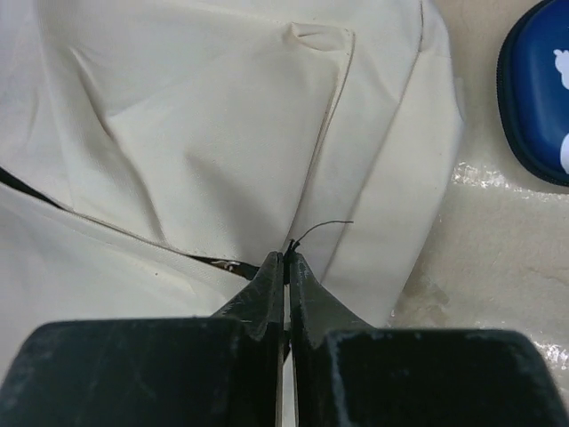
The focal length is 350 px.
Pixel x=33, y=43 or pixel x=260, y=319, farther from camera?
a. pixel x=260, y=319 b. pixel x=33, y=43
b. pixel x=33, y=43
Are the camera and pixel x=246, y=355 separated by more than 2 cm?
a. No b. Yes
b. Yes
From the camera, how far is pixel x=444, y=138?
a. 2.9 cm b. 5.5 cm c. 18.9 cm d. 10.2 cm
c. 18.9 cm
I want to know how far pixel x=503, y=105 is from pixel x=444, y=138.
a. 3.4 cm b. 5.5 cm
a. 3.4 cm
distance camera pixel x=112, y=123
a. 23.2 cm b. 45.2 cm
a. 23.2 cm
